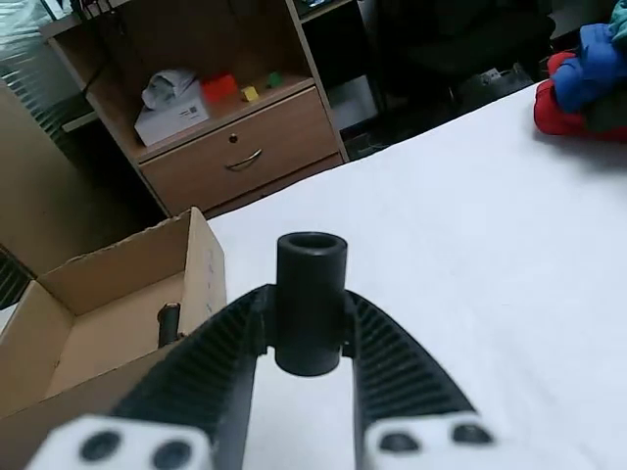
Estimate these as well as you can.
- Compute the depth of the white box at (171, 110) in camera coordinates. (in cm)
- Roughly 116.2cm.
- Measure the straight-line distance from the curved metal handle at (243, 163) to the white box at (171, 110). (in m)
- Roughly 0.228m.
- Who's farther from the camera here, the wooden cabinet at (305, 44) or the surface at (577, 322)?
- The wooden cabinet at (305, 44).
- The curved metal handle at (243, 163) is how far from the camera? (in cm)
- Roughly 118.5cm.
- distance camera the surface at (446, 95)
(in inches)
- Roughly 61.9in.
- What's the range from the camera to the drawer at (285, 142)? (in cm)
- Roughly 117.6cm.
